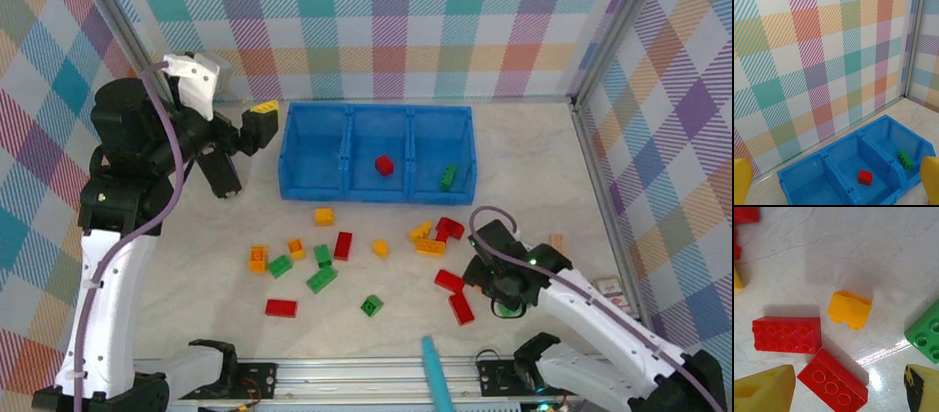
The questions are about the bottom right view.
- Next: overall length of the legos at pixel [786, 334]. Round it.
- ~6 centimetres
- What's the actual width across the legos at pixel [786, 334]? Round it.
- ~3 centimetres
